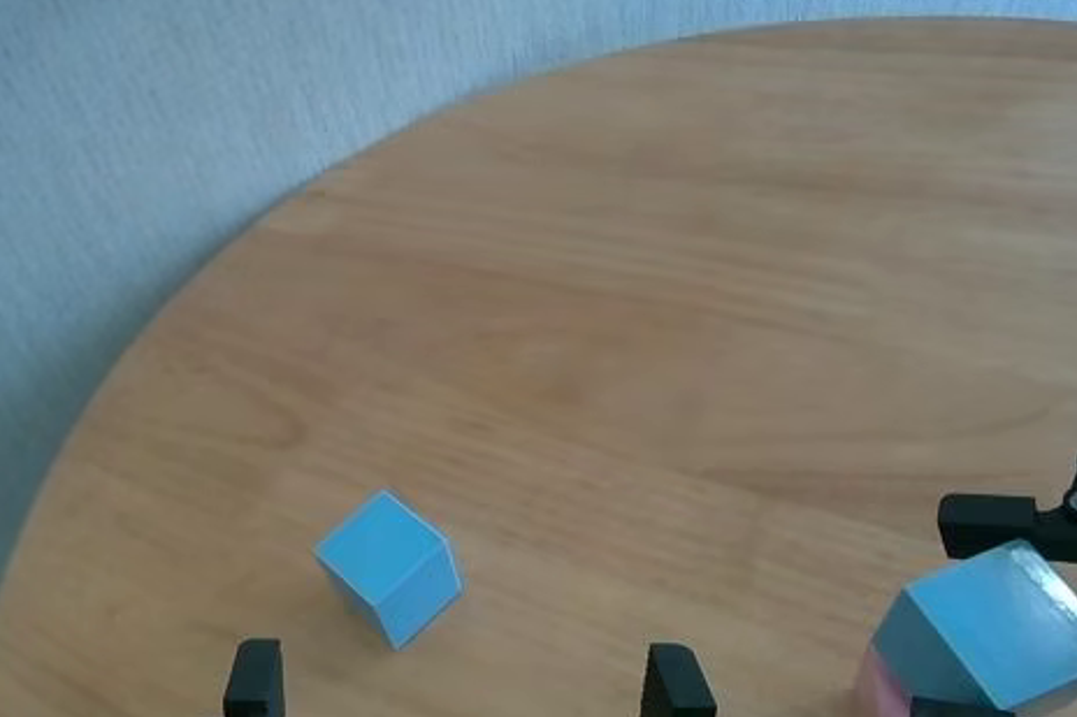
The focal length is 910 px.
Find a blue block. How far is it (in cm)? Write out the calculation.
Pixel: (388, 562)
Edge pixels: (350, 518), (435, 613)
Span in pixels = √((435 - 350)² + (613 - 518)²) = 127 px
True span ≈ 4.0 cm
Depth = focal length × true span / span in pixels = 910 × 4.0 / 127 = 28.7 cm
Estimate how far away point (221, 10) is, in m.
0.401
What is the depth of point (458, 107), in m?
0.487
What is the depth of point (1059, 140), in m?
0.370
